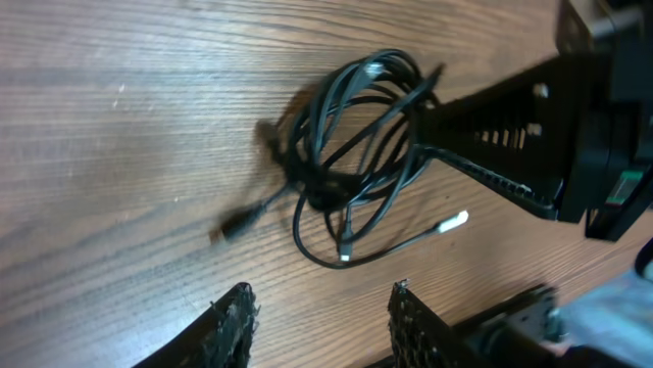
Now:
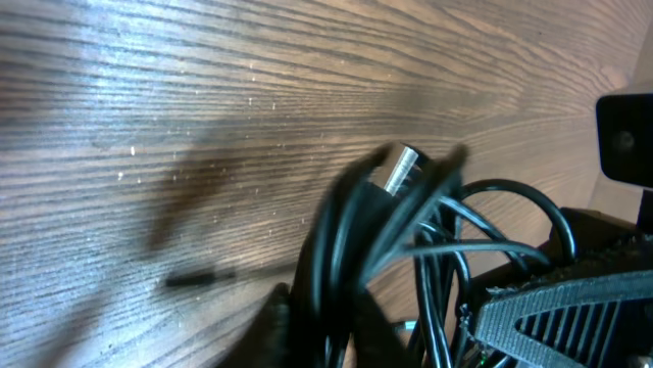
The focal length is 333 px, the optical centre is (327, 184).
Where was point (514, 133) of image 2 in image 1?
hidden
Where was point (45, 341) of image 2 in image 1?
[76, 207]
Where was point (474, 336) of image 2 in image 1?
moved
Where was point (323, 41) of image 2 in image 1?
[252, 16]
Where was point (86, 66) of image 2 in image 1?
[91, 38]
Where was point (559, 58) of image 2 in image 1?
[541, 19]
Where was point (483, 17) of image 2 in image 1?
out of view
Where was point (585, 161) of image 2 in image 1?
hidden
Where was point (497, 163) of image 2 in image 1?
hidden
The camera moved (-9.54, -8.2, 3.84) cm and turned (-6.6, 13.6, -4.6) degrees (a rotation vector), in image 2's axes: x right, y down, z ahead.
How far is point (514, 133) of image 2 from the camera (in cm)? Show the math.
Same point in image 1: hidden, so can't triangulate
Depth: about 36.3 cm
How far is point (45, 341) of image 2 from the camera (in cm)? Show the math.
Same point in image 1: (76, 207)
Lens distortion: small
Corrected for the turn = (76, 207) rotated by (6.6, -13.6, 4.6) degrees = (-79, 140)
Shift in y = 140 - 341 = -201 px
Pixels from centre = 140 - 184 = -44 px
Depth = (focal length * move down - pixels from centre * move ahead) / shift = (333 * (-8.2) - (-44) * 3.84) / (-201) = (-2730.6 - (-168.96)) / (-201) = -2561.64 / (-201) = 12.7 cm
